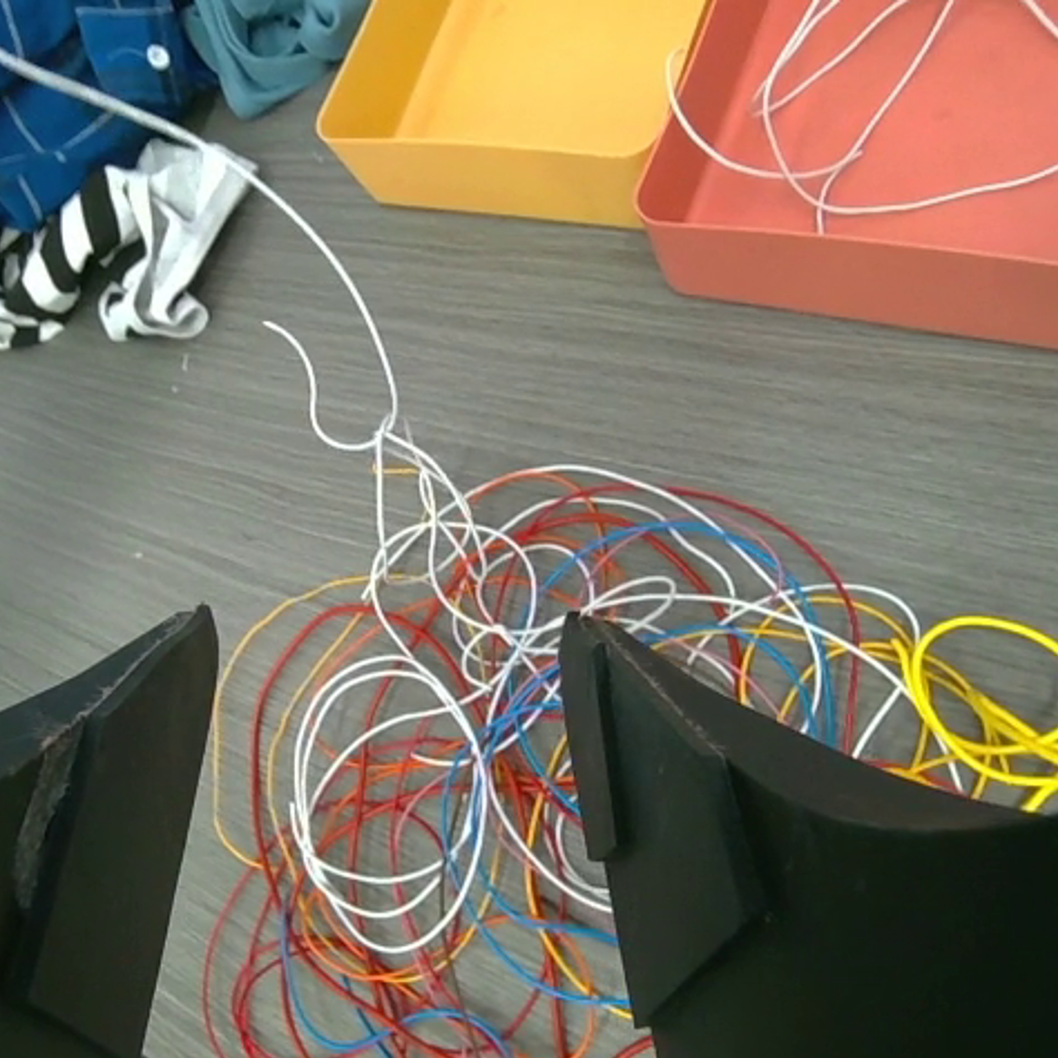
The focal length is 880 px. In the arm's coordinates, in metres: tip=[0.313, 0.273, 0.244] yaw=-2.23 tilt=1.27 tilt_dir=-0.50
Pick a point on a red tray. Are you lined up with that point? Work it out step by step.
Red tray: at (1014, 266)
Going straight down, the gripper lands at: (663, 766)
Offset right in the picture ≈ 0.138 m
Offset up in the picture ≈ 0.145 m
Picture right, in the arm's axes = (cos(yaw), sin(yaw)) = (cos(-2.23), sin(-2.23)) = (-0.612, -0.790)
Picture up, in the arm's axes = (-sin(yaw), cos(yaw)) = (0.790, -0.612)
Move = offset right · picture right + offset up · picture up = 0.138 · (-0.612, -0.790) + 0.145 · (0.790, -0.612) = (0.030, -0.198) m
Target = tip + move = (0.313, 0.273) + (0.030, -0.198) = (0.343, 0.075) m
Length of the move = √(0.030² + (-0.198)²) = 0.200 m
Lined up (within 0.02 m)? 0.200 ≥ 0.02, so no
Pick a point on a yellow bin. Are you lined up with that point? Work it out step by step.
Yellow bin: at (469, 106)
Going straight down, the gripper lands at: (663, 766)
Offset right in the picture ≈ -0.067 m
Offset up in the picture ≈ 0.352 m
Picture right, in the arm's axes = (cos(yaw), sin(yaw)) = (cos(-2.23), sin(-2.23)) = (-0.612, -0.790)
Picture up, in the arm's axes = (-sin(yaw), cos(yaw)) = (0.790, -0.612)
Move = offset right · picture right + offset up · picture up = -0.067 · (-0.612, -0.790) + 0.352 · (0.790, -0.612) = (0.319, -0.162) m
Target = tip + move = (0.313, 0.273) + (0.319, -0.162) = (0.632, 0.111) m
Length of the move = √(0.319² + (-0.162)²) = 0.358 m
Lined up (within 0.02 m)? 0.358 ≥ 0.02, so no
